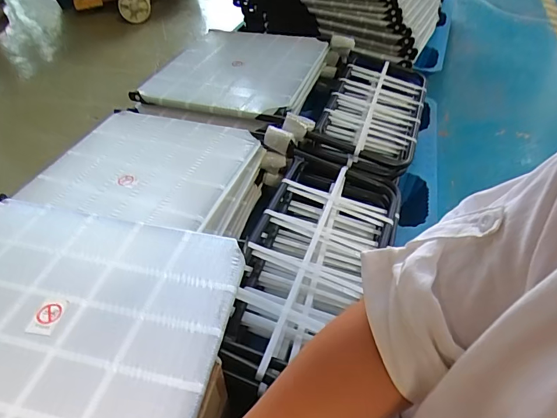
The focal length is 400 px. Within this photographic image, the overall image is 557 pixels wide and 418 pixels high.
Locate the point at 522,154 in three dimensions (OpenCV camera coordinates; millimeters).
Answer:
(963, -214, 1608)

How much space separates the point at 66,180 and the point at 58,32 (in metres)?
1.786

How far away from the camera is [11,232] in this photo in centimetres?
71.5

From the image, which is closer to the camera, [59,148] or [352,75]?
[352,75]

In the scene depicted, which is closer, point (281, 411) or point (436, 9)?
point (281, 411)

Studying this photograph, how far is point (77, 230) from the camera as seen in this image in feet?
2.373

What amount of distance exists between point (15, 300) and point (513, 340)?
67.4 centimetres

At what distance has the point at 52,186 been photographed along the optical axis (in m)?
0.916

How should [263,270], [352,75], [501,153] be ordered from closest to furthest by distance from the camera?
[263,270], [352,75], [501,153]

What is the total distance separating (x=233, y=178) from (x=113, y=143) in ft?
1.203

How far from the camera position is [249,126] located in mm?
1067

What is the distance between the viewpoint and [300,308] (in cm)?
75.9

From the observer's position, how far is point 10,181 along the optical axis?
151.3 cm

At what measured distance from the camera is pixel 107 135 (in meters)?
1.066

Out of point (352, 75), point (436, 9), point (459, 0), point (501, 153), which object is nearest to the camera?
point (352, 75)

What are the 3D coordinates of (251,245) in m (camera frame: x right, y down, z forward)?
(-0.052, 0.071, 0.793)

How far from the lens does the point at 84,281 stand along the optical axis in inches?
25.68

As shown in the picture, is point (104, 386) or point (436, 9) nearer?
point (104, 386)

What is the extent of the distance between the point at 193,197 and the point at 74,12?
2.216 metres

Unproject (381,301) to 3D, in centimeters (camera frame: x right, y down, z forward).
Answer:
(8.3, 7.4, 32.7)

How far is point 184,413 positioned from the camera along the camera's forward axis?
515 mm

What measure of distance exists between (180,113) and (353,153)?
509 millimetres

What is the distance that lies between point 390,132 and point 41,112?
1500mm
